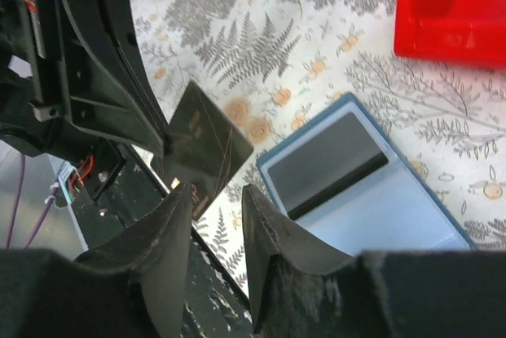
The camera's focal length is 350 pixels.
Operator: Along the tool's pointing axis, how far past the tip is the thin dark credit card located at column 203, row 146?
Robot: Around 50 millimeters.
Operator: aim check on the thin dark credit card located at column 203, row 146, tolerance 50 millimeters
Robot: Yes.
